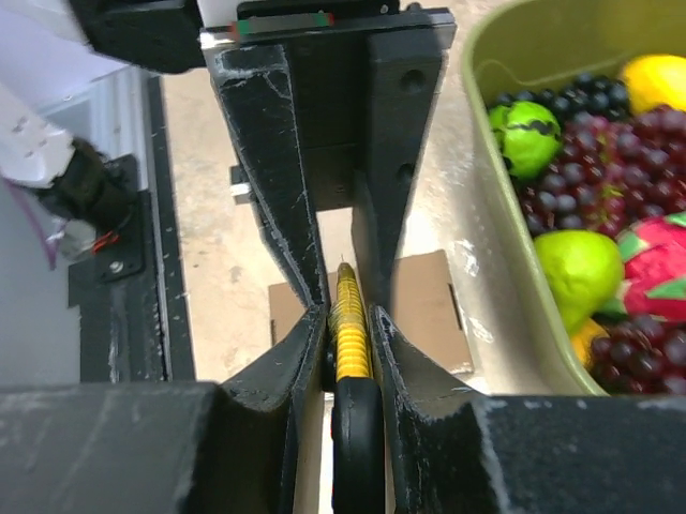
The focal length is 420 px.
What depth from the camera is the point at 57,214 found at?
51.0cm

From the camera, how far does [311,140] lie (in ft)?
0.529

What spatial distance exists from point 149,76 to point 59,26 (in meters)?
0.551

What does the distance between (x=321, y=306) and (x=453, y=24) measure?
0.101m

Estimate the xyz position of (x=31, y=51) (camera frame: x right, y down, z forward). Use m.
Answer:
(-0.494, -0.327, 0.643)

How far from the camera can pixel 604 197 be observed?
410mm

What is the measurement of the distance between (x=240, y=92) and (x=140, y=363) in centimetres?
48.8

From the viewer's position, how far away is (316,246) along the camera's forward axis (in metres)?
0.152

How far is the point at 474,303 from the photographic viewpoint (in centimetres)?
45.7

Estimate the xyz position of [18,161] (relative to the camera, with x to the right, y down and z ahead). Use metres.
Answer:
(-0.342, -0.105, 0.428)

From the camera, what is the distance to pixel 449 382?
8.0 centimetres

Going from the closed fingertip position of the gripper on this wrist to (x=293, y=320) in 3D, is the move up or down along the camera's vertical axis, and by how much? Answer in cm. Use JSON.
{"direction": "down", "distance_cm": 4.4}

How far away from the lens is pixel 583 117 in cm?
41.9

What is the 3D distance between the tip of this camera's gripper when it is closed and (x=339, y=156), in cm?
6.6

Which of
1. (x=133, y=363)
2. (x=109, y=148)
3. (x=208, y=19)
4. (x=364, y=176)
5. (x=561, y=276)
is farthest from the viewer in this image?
(x=109, y=148)

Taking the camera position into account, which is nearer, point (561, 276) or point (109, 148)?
point (561, 276)

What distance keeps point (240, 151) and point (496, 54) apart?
369 millimetres

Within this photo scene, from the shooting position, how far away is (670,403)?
3.4cm

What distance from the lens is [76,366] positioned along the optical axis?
52.7cm

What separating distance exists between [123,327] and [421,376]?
54.8 cm

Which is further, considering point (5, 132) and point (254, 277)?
point (254, 277)

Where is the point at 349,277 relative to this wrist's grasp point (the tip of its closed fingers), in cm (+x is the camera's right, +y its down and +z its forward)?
(0.1, -1.2, 1.8)

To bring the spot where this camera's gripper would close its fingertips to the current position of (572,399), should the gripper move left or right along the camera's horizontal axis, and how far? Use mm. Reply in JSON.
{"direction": "right", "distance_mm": 19}

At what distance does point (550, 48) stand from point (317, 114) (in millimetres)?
385

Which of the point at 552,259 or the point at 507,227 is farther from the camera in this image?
the point at 507,227

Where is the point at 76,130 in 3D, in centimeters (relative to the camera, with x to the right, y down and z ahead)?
(-45.6, -22.2, 69.2)

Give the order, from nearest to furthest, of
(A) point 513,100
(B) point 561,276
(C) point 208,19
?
1. (C) point 208,19
2. (B) point 561,276
3. (A) point 513,100
